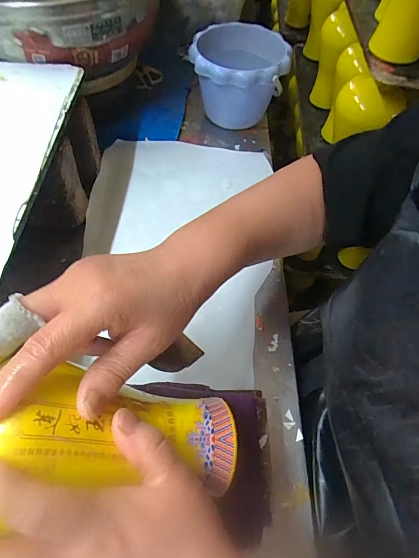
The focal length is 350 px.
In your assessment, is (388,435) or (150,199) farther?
(150,199)

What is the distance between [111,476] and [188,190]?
412mm

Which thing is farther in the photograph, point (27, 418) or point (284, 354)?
point (284, 354)

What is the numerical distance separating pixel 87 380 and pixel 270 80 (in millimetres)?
507

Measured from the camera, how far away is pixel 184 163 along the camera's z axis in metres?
0.564

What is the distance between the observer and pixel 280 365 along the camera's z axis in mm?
391

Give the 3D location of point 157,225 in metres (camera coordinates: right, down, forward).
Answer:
(-0.075, -0.077, 0.494)

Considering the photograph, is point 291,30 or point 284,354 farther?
point 291,30

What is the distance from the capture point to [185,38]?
694mm

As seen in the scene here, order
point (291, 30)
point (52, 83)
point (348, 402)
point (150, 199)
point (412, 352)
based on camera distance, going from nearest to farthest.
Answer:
point (412, 352)
point (348, 402)
point (52, 83)
point (150, 199)
point (291, 30)

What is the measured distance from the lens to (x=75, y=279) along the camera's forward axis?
0.673 feet

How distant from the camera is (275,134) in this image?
1.087 metres

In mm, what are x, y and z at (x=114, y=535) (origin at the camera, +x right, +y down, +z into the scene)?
(-49, 133, 179)

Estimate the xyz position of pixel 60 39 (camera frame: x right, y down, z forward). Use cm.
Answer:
(-18.3, -29.4, 42.5)

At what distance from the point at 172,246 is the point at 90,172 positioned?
0.303 metres

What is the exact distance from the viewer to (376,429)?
0.803 ft

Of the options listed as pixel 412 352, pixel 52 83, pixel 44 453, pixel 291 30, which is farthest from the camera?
pixel 291 30

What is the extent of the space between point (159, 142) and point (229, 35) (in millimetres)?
219

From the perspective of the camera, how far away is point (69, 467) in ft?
0.609

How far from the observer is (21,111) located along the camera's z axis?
0.389 m

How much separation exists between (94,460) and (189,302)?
0.108 meters

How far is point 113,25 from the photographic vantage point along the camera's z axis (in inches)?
17.08

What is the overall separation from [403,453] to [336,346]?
0.300ft
